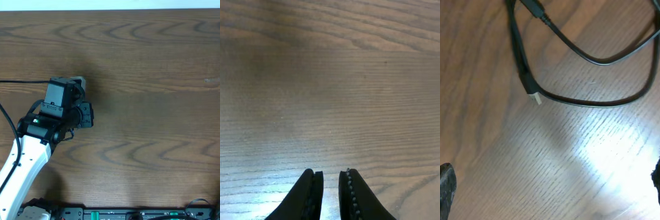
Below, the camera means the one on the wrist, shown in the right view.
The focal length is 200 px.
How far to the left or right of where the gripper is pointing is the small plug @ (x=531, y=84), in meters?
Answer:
left 0.019 m
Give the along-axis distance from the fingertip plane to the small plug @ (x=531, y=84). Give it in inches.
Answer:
4.6 in
